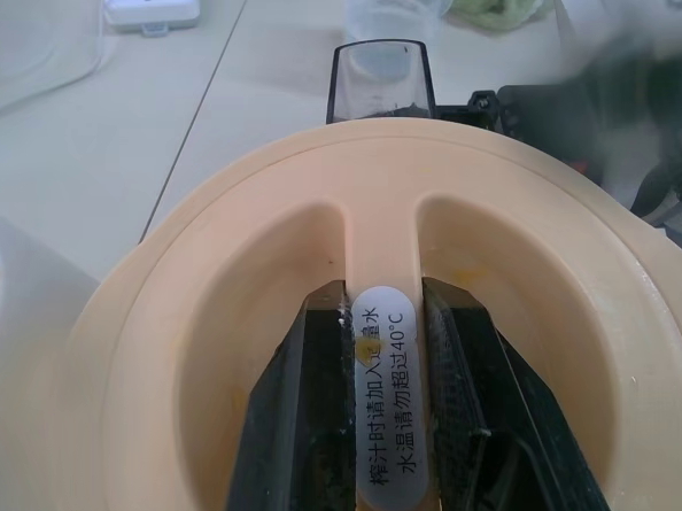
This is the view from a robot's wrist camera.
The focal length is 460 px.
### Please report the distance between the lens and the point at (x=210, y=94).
roughly 0.382 m

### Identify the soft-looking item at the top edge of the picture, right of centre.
A crumpled, pale green cloth

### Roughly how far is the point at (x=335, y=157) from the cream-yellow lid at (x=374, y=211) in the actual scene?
roughly 0.019 m

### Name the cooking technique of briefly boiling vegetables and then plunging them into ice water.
Blanching

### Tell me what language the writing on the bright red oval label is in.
The label is whitish-grey, not red; its writing is Chinese.

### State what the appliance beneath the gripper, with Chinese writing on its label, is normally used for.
It is normally used for blending or juicing food and drinks.

